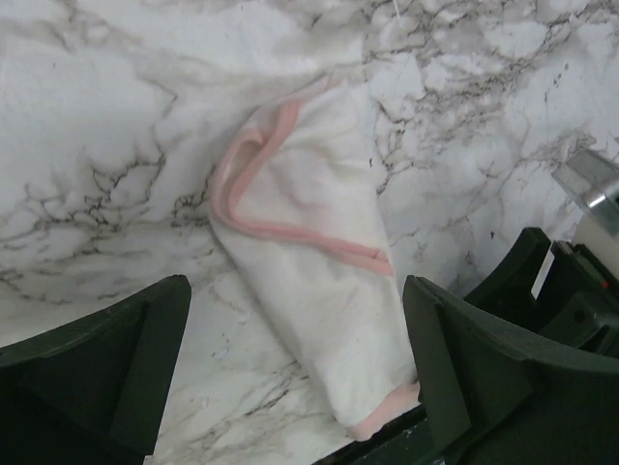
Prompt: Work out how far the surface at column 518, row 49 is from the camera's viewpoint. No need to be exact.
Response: 28cm

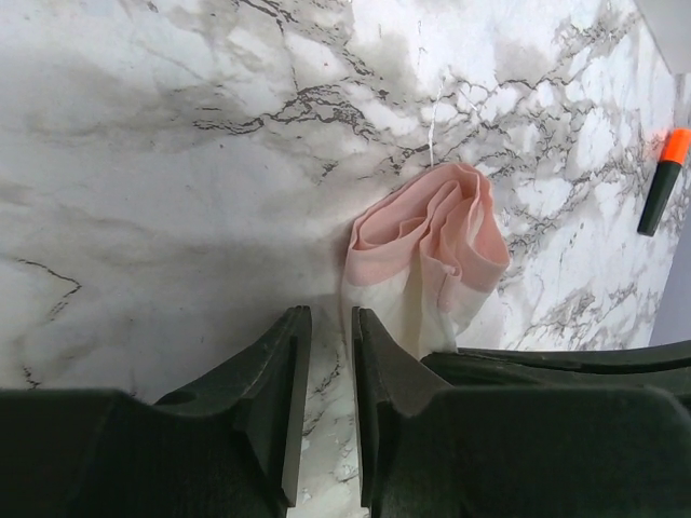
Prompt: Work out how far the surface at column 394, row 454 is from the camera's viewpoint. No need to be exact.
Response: 5cm

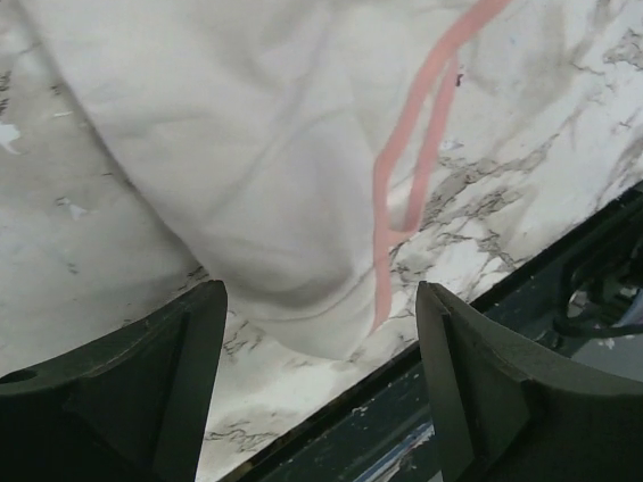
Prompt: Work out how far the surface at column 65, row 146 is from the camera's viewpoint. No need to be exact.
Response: 13cm

